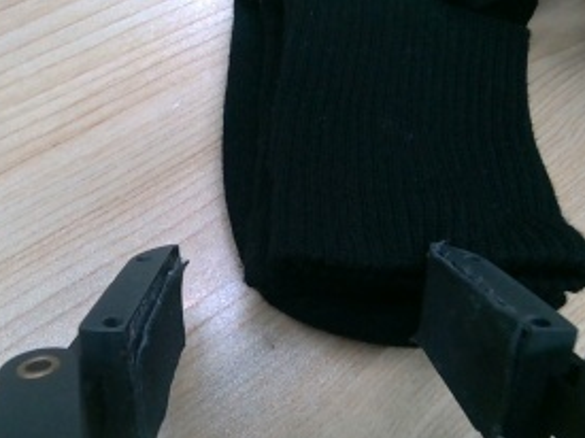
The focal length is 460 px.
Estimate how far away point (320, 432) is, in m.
0.110
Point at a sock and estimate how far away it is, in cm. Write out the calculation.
Location: (383, 160)
Opposite edges: (224, 171), (543, 171)
Apparent size = 543 - 224 = 319 px
Real size ≈ 8.7 cm
Depth = focal length × real size / apparent size = 460 × 8.7 / 319 = 12.5 cm
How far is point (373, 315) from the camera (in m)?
0.101
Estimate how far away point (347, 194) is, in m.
0.109
